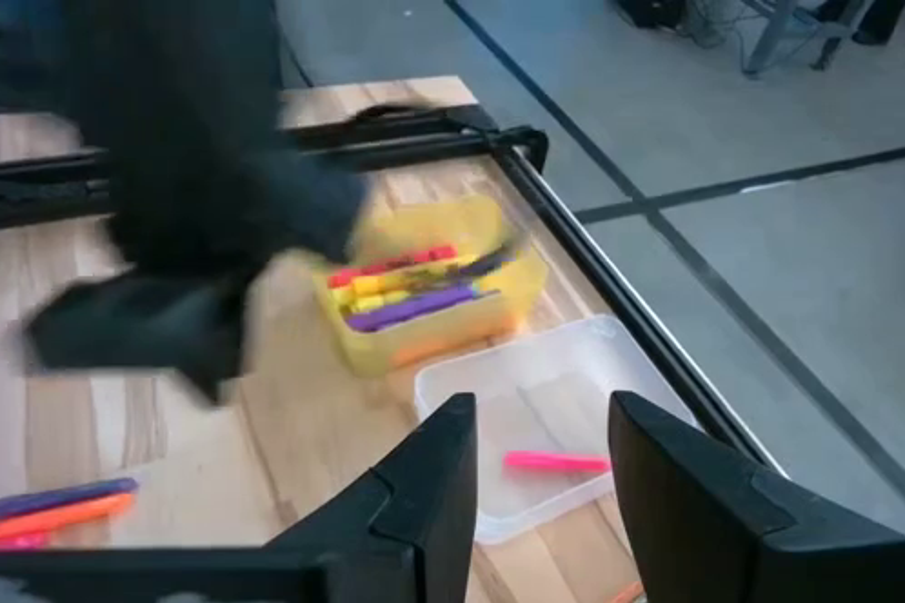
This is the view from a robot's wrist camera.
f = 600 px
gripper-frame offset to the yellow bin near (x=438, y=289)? Left by 6.6 cm, down by 10.6 cm and forward by 42.0 cm.
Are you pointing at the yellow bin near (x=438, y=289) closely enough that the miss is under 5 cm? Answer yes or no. No.
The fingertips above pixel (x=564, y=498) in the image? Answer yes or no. Yes.
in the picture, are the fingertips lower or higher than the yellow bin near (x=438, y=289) Lower.
